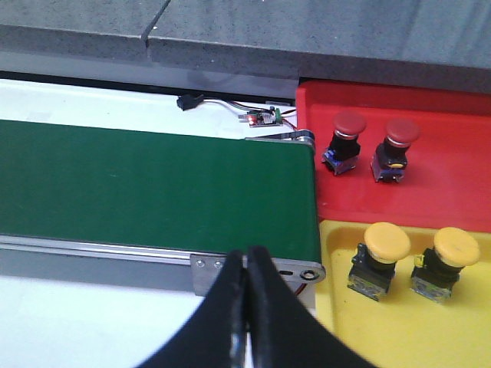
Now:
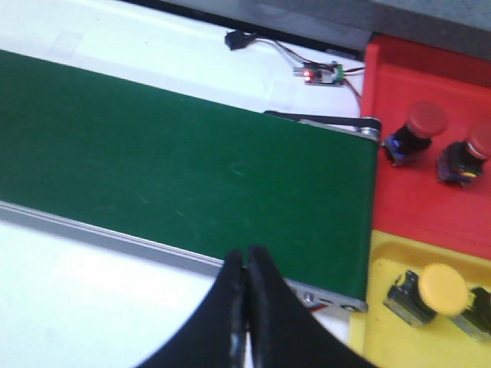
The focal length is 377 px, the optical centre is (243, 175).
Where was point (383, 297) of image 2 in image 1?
[346, 281]
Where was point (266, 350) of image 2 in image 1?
on the gripper
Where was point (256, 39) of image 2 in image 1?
[204, 100]
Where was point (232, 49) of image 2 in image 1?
[184, 109]
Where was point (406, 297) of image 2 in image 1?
[362, 265]
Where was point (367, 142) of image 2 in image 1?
[304, 146]
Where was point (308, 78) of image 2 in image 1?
[252, 122]
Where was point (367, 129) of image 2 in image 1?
[302, 138]
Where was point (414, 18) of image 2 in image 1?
[325, 61]
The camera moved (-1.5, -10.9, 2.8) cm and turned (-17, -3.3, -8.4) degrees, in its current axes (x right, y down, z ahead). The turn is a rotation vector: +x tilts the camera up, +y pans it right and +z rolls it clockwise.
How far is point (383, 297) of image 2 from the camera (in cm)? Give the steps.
Match in image 1: (346, 281)
Lens distortion: small
With the camera's turn undone = (346, 281) rotated by (17, 3.3, 8.4) degrees = (357, 183)
Disparity in y = 183 - 297 = -114 px
Pixels from centre = 183 - 175 = 8 px
Depth = (focal length * move down - pixels from centre * move ahead) / disparity = (377 * (-10.9) - 8 * 2.8) / (-114) = (-4109.3 - 22.4) / (-114) = -4131.7 / (-114) = 36.2 cm
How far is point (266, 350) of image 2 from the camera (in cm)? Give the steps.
Match in image 1: it moves with the camera, so can't triangulate
Depth by eye ≈ 6.5 cm
